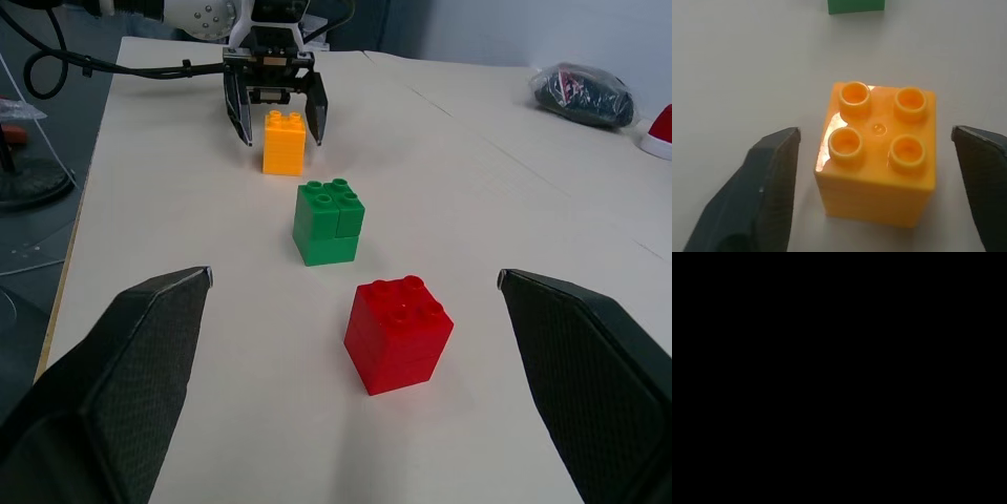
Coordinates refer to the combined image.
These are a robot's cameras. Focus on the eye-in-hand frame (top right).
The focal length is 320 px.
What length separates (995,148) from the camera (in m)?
0.08

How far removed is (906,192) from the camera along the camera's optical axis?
8.4 cm

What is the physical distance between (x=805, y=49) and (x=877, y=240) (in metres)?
0.10

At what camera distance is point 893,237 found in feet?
0.34

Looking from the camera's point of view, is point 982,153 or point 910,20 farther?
point 910,20

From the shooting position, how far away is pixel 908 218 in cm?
9.8

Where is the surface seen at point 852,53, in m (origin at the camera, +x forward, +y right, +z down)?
(0.153, 0.006, -0.035)

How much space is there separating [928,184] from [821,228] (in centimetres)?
4.1

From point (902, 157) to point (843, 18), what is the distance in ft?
0.35

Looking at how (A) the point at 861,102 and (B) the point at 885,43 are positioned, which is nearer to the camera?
(A) the point at 861,102

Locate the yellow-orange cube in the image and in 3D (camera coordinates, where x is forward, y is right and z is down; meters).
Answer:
[879, 153], at (0.087, 0.011, 0.007)

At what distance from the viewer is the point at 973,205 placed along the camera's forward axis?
90 mm

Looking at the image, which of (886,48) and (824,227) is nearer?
(824,227)

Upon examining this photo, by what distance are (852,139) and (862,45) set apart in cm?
8.1

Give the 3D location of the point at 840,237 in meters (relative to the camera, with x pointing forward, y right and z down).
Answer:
(0.103, 0.000, 0.036)

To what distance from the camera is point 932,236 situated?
10.1cm

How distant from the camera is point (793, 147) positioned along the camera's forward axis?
3.70 inches

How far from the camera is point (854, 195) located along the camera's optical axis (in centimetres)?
9.2
